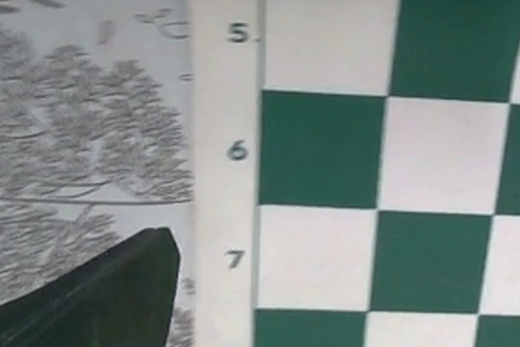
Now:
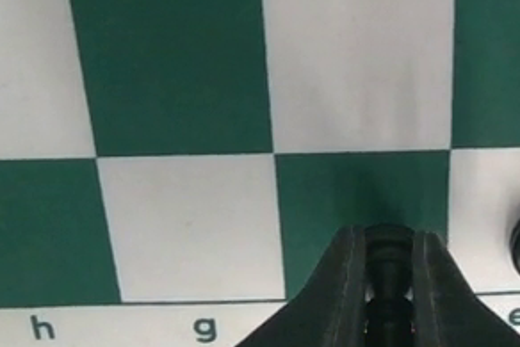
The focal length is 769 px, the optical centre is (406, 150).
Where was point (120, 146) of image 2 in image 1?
[384, 305]
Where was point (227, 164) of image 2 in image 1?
[448, 319]
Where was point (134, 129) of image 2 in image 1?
[395, 295]
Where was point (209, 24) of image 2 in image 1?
[456, 239]
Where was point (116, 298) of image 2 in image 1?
out of view
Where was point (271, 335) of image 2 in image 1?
on the gripper
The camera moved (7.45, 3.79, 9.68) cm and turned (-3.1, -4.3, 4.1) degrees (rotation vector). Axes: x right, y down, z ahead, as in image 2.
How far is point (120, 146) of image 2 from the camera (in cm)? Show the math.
Same point in image 1: (384, 305)
Lens distortion: small
With the camera's turn undone = (384, 305) rotated by (3.1, 4.3, -4.1) degrees = (451, 261)
Parallax in x = 451 - 120 = 331 px
Pixels from centre = 451 - 406 = 45 px
Depth = (focal length * move right - pixels from centre * move ahead) / parallax = (769 * 7.45 - 45 * 9.68) / 331 = (5729.05 - 435.6) / 331 = 5293.45 / 331 = 16.0 cm
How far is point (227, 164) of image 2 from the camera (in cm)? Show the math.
Same point in image 1: (448, 319)
Lens distortion: small
With the camera's turn undone = (448, 319) rotated by (3.1, 4.3, -4.1) degrees = (516, 271)
Parallax in x = 516 - 227 = 289 px
Pixels from centre = 516 - 406 = 110 px
Depth = (focal length * move right - pixels from centre * move ahead) / parallax = (769 * 7.45 - 110 * 9.68) / 289 = (5729.05 - 1064.8) / 289 = 4664.25 / 289 = 16.1 cm
